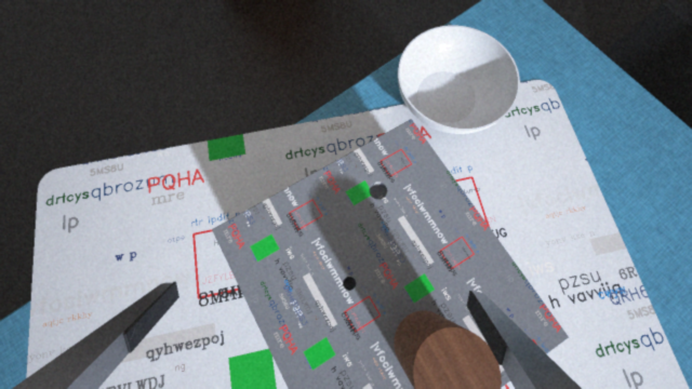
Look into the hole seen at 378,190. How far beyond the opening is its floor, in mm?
About 8 mm
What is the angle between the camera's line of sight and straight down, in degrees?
About 14 deg
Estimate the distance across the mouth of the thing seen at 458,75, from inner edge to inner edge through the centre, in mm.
About 108 mm
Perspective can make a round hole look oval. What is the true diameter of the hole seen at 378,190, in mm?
About 13 mm
